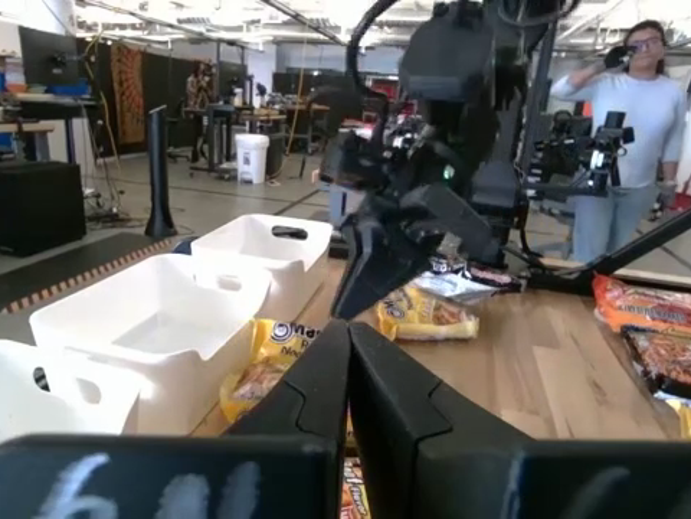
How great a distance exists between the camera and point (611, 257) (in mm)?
702

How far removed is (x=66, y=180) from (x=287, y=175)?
288.5cm

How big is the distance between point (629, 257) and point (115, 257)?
10.332 ft

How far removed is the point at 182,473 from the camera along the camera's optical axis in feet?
0.112

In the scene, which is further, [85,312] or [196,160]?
[196,160]

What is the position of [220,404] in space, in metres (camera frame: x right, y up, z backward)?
(-0.106, -0.123, -0.387)

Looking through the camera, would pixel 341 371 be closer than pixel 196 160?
Yes

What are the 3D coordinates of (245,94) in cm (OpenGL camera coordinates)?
(-116.3, 190.4, -532.7)

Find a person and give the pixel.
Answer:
(632, 123)

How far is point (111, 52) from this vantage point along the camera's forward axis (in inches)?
180.09

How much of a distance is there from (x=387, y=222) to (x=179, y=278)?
264 millimetres

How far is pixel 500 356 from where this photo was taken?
518mm

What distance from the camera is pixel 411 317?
537 millimetres

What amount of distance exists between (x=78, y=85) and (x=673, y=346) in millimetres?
4646

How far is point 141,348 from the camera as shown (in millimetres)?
446

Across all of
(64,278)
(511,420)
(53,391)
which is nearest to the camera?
(53,391)

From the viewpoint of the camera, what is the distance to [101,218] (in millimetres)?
3774

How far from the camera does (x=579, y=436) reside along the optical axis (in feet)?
1.307
